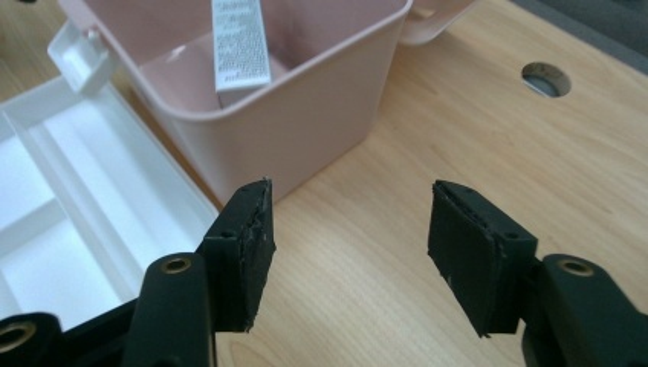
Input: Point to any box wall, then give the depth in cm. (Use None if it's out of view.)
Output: x=306, y=129, 20.6 centimeters
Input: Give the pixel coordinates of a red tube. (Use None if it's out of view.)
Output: None
